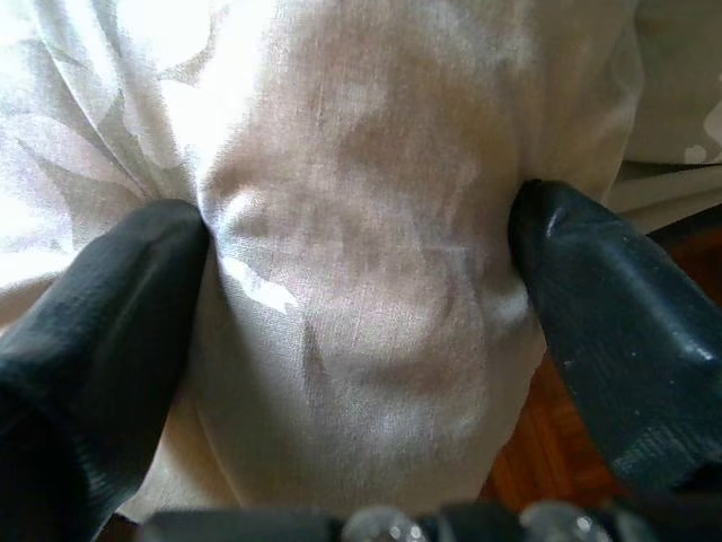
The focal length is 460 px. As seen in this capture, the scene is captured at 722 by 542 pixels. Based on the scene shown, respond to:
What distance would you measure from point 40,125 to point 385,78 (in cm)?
6.6

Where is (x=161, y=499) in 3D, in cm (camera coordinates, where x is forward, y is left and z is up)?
(8.6, 3.8, -4.4)

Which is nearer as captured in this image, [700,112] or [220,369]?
[220,369]

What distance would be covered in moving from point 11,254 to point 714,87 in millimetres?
190

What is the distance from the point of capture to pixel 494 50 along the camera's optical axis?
0.07 metres

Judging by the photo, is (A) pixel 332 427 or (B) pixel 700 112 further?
(B) pixel 700 112

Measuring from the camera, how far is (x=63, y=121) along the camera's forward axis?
0.280ft

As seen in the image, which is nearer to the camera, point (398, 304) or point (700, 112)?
point (398, 304)

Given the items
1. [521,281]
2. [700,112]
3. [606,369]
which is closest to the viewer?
[606,369]

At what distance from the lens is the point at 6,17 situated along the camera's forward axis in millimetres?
84

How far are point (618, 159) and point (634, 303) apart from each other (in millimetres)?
56

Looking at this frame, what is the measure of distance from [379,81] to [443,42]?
1.2 cm

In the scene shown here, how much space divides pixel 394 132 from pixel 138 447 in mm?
62

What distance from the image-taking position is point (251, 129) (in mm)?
74

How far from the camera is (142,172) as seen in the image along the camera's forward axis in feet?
0.29

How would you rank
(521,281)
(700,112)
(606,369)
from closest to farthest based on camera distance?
1. (606,369)
2. (521,281)
3. (700,112)

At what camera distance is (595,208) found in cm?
8.0

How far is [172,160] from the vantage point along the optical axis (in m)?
0.09

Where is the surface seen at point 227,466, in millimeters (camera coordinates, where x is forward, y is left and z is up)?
(85, 25, -37)

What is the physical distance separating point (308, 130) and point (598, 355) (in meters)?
0.06

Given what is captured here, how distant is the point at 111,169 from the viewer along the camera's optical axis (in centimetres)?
8.8

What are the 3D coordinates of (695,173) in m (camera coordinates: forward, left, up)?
(0.150, -0.111, 0.031)

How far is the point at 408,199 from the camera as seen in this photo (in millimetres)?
77
